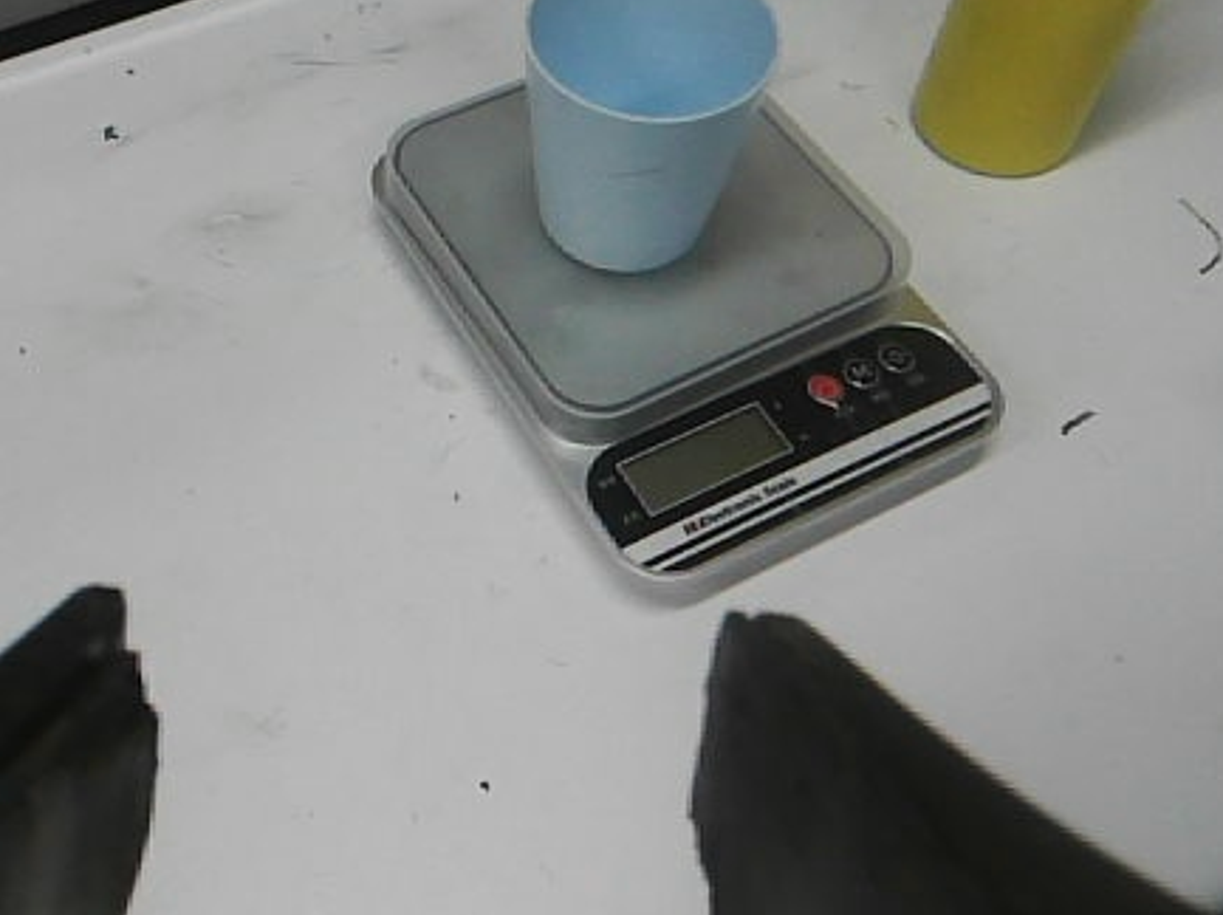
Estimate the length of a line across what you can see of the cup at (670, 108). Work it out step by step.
Actual size: about 6.5 cm
Endpoints: (529, 108), (752, 108)
Apparent size = 752 - 529 = 223 px
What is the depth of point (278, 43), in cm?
58.3
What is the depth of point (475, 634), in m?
0.426
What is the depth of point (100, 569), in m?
0.439
